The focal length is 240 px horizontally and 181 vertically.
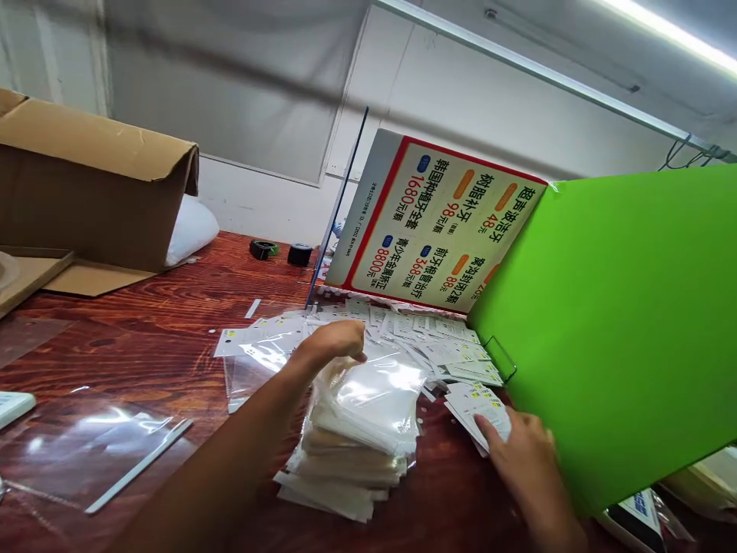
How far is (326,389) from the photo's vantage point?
34.3 centimetres

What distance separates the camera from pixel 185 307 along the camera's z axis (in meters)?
0.603

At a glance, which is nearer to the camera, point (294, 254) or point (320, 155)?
point (294, 254)

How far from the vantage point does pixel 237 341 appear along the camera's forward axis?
0.511 meters

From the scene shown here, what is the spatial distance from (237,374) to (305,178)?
5.863 ft

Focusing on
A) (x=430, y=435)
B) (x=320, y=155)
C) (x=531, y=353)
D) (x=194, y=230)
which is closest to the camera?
(x=430, y=435)

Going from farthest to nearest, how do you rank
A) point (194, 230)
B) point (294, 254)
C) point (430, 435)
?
point (294, 254), point (194, 230), point (430, 435)

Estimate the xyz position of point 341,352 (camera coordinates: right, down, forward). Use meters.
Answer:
(-0.034, 0.126, 0.312)

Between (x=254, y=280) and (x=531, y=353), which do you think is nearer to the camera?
(x=531, y=353)

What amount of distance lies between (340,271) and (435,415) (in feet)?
1.857

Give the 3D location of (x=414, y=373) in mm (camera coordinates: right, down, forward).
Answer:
(79, 218, 411)

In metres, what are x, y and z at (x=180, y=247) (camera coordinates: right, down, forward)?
(-0.529, -0.110, 0.730)

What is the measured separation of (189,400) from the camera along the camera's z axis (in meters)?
0.380

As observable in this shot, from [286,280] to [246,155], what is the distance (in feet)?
4.965

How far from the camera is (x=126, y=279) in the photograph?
0.639 m

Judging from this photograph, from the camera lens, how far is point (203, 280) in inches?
28.84

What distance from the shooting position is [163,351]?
0.459 meters

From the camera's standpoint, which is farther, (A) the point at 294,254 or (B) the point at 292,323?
(A) the point at 294,254

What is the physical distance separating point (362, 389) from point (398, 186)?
0.618 metres

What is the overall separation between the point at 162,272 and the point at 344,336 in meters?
0.697

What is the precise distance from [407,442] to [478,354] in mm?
411

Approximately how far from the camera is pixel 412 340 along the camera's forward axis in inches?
24.02

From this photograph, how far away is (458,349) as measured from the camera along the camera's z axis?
2.019 ft
